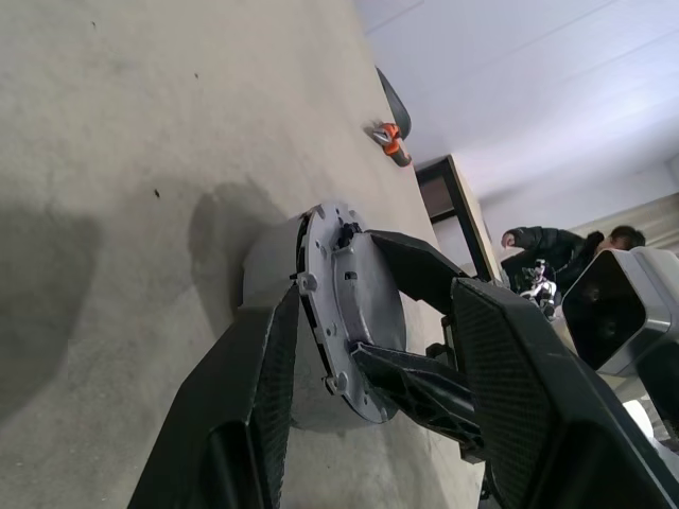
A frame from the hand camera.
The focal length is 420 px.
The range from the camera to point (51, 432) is 0.082 meters.
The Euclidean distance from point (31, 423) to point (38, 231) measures 0.042 meters.
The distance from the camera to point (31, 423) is 0.080 meters.
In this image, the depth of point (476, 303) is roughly 0.091 meters.
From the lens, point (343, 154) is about 0.330 meters away.
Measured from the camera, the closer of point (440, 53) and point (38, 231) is point (38, 231).
